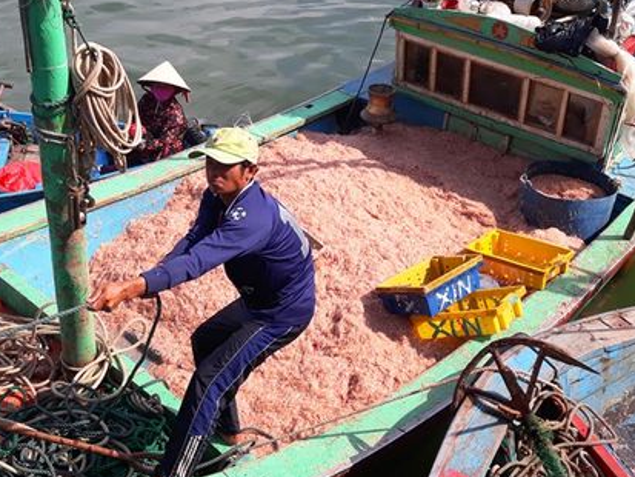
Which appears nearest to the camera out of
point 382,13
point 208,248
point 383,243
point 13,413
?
point 208,248

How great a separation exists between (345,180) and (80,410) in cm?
288

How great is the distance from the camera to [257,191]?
3881 millimetres

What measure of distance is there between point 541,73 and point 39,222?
3894mm

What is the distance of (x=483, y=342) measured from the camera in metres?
5.01

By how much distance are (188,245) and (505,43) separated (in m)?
3.71

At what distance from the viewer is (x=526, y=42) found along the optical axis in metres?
6.61

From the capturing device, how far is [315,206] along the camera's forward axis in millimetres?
6147

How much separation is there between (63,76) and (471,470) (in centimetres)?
254

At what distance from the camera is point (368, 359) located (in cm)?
496

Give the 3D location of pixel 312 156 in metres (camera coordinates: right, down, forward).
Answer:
(-0.04, -0.66, 6.85)

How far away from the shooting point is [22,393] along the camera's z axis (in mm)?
4641

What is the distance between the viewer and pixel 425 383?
4655mm

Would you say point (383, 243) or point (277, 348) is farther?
point (383, 243)

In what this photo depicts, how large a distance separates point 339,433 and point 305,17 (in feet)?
33.7

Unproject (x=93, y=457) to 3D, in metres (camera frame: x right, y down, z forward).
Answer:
(-1.13, 1.11, 4.20)

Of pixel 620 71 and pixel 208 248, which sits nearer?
pixel 208 248

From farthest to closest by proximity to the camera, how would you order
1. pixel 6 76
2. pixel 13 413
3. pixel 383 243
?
pixel 6 76
pixel 383 243
pixel 13 413

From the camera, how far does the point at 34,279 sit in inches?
216

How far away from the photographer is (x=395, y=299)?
5218 millimetres

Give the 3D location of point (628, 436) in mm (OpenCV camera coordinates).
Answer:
(1810, 1157, 5114)

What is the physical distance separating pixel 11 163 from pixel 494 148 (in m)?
4.41

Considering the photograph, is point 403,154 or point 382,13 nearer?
point 403,154
